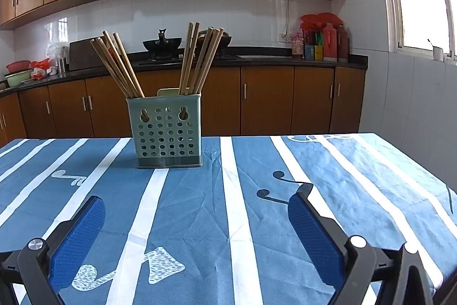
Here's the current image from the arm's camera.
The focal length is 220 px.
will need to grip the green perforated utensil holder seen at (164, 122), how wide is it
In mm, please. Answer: My estimate is 124 mm.
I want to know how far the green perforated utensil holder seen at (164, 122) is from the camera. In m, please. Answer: Roughly 0.383 m.
